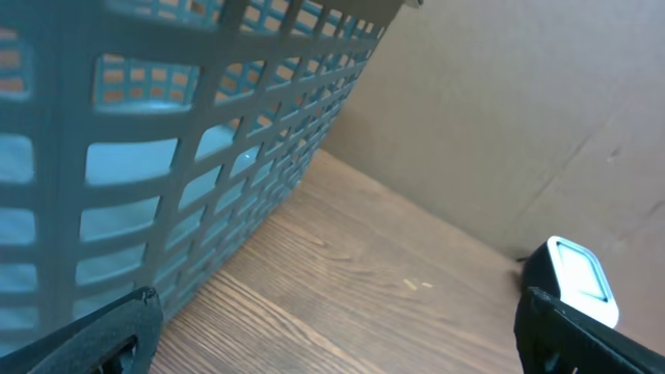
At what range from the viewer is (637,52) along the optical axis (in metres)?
0.455

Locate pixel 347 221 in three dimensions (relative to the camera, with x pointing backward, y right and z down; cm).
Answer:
(-47.6, 1.8, 4.7)

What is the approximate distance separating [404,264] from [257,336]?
23.2 cm

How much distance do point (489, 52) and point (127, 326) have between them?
0.578m

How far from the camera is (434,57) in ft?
1.800

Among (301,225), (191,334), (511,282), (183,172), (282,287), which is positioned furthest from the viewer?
(511,282)

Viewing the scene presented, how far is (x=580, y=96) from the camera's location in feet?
1.623

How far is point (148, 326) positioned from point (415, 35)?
0.569 metres

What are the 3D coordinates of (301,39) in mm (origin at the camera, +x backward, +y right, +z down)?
(-137, -13, -60)

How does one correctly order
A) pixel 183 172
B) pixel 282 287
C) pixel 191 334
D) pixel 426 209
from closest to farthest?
pixel 183 172 → pixel 191 334 → pixel 282 287 → pixel 426 209

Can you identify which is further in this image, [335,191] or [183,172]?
[335,191]

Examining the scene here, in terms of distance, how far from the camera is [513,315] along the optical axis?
45.2 centimetres

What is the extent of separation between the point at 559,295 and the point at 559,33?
36.6 centimetres

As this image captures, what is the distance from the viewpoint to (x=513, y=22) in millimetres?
494

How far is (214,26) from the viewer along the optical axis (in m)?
0.082

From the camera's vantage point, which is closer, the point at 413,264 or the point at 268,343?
the point at 268,343

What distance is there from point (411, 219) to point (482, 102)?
0.223 meters

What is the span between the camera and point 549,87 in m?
0.505

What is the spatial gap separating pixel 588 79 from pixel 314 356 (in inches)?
20.82

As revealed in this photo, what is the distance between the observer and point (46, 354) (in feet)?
0.202

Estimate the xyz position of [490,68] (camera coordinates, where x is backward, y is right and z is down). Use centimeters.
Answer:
(-52.5, 24.5, -18.8)

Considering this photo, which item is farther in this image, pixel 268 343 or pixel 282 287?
pixel 282 287

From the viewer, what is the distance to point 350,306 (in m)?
0.343
